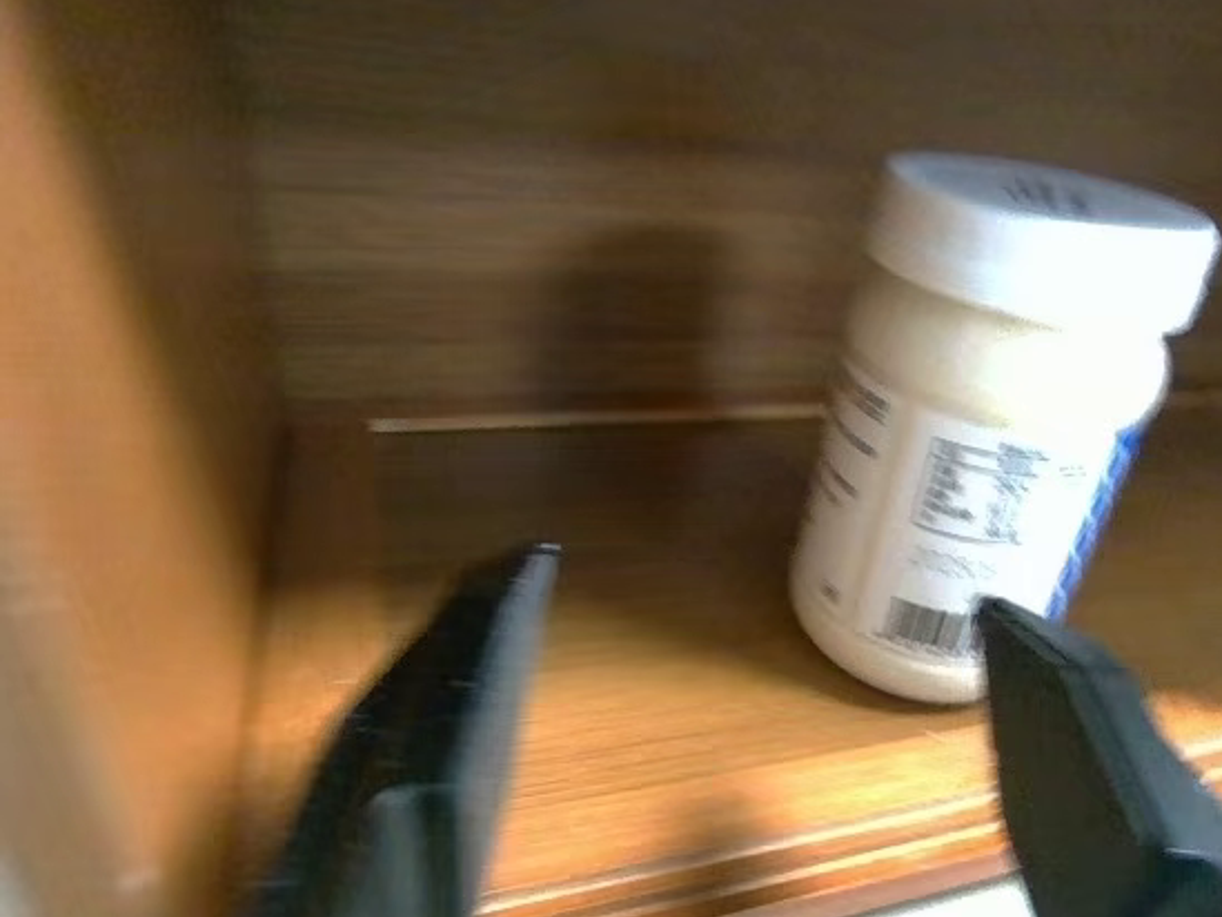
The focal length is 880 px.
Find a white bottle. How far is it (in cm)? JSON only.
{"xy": [1002, 381], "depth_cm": 13.4}
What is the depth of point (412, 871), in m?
0.073
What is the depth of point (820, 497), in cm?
16.9
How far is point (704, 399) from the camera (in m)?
0.270
